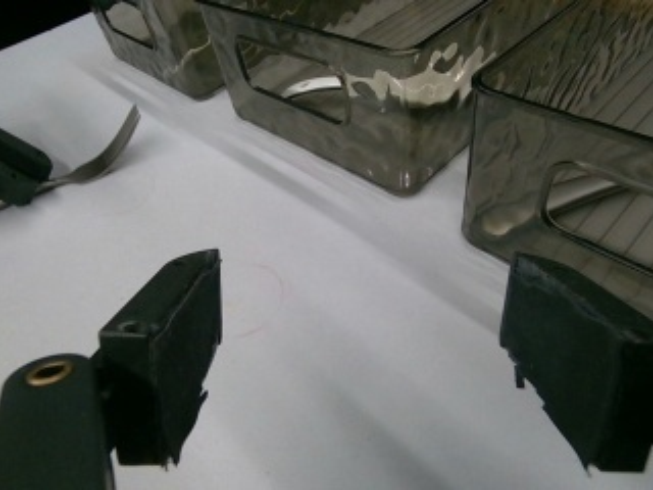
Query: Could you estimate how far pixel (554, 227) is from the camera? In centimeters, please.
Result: 15.9 centimeters.
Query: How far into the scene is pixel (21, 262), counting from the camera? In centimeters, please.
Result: 23.8 centimeters.
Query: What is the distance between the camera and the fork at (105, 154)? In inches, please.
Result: 11.3 inches.
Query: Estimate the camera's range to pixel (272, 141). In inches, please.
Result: 10.8 inches.
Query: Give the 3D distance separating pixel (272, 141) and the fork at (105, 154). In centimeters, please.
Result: 11.2 centimeters.
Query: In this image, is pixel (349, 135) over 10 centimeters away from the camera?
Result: Yes.
